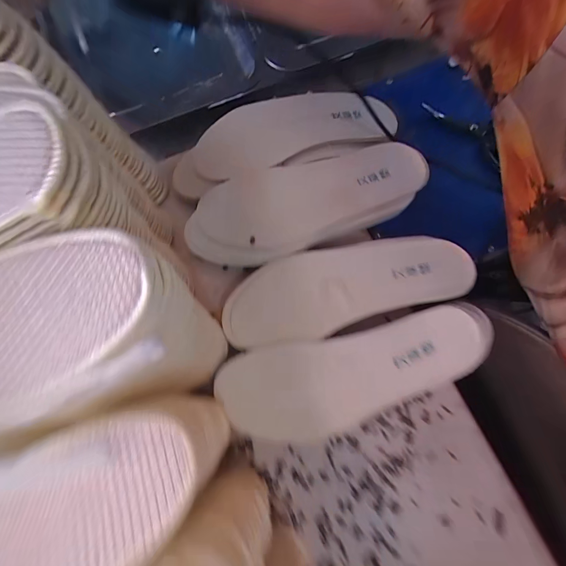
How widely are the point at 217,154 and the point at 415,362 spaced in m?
0.301

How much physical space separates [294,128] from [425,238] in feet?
0.663

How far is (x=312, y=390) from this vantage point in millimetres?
290

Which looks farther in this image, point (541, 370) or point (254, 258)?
point (541, 370)

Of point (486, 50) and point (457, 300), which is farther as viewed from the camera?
point (457, 300)

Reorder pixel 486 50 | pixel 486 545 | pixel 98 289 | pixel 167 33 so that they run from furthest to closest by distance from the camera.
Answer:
1. pixel 167 33
2. pixel 486 545
3. pixel 486 50
4. pixel 98 289

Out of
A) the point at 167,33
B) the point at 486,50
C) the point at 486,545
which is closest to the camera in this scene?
the point at 486,50

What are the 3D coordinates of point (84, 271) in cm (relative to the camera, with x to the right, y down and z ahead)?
(-10.3, -0.6, 15.8)

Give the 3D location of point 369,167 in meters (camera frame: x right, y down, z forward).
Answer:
(0.097, -0.130, 0.343)

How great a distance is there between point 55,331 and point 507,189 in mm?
370

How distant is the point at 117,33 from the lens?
1.524 ft

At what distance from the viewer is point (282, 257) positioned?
322 mm

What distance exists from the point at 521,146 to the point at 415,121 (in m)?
0.199

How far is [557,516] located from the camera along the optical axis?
14.10 inches

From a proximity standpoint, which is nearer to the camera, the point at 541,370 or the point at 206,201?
the point at 206,201

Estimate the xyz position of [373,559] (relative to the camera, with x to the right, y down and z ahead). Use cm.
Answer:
(8.6, 26.2, 28.8)

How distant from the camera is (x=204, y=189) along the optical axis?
13.69 inches

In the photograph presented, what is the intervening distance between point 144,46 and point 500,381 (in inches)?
28.32

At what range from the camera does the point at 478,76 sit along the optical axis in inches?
9.09

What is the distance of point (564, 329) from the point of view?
0.277m

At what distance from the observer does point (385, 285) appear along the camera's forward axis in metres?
0.313

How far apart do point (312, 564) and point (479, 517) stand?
166mm

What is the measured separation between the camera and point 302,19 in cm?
28.7
